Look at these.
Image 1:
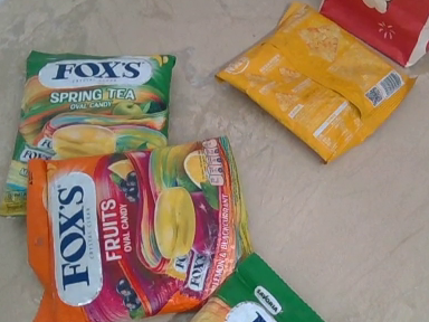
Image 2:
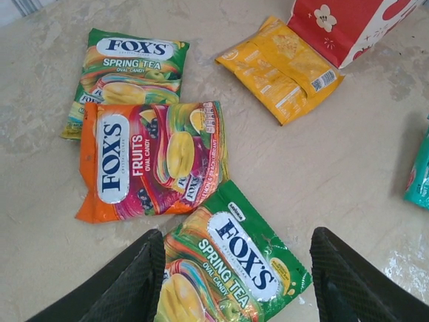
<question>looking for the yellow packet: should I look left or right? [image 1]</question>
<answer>right</answer>
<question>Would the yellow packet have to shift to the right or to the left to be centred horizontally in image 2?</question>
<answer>left</answer>
